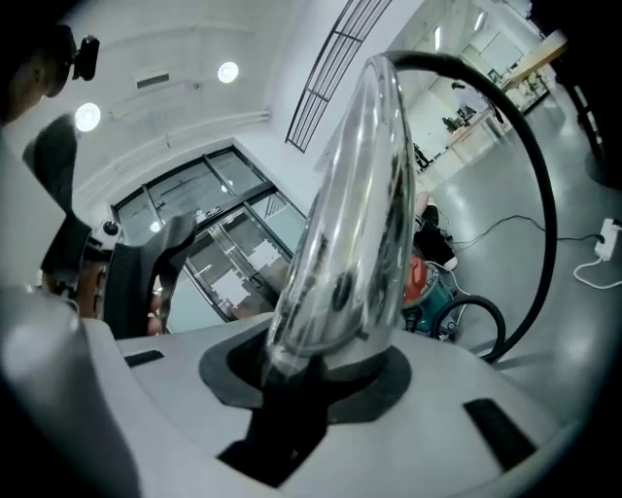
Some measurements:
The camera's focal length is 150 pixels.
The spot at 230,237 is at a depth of 2.69 m.
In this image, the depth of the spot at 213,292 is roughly 2.23 m.
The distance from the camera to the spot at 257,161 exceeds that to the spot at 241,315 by 1.09 m.
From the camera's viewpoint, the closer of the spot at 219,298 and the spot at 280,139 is the spot at 219,298.
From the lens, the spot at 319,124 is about 2.94 m away.
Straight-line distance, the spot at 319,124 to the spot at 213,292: 4.19 m.
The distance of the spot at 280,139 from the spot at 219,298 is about 4.47 m.
